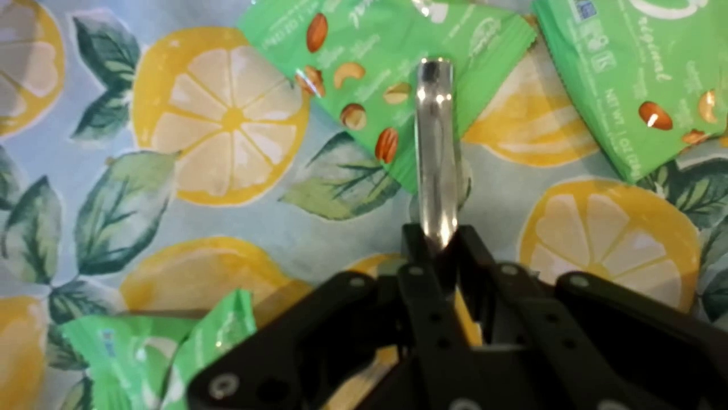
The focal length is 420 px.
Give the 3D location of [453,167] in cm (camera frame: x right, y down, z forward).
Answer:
(3.4, -1.5, 16.2)

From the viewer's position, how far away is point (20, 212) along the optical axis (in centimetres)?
17.4

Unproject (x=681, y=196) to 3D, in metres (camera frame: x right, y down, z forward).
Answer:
(0.136, -0.004, 0.181)

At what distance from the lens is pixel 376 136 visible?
6.93 inches

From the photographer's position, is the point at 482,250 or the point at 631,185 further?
the point at 631,185

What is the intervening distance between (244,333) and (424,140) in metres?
0.095

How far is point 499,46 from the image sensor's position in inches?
7.05

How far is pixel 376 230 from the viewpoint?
0.591 ft

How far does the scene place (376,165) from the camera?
0.182 meters

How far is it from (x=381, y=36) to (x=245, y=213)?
9.2 centimetres

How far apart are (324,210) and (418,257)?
0.056m

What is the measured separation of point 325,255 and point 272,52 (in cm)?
8.8

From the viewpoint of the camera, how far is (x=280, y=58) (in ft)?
0.566

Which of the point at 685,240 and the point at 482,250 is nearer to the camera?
the point at 482,250

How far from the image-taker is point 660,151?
0.550 feet

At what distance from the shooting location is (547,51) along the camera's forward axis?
186 millimetres

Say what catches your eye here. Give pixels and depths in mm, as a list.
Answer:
- green nut packet (364, 63): 170 mm
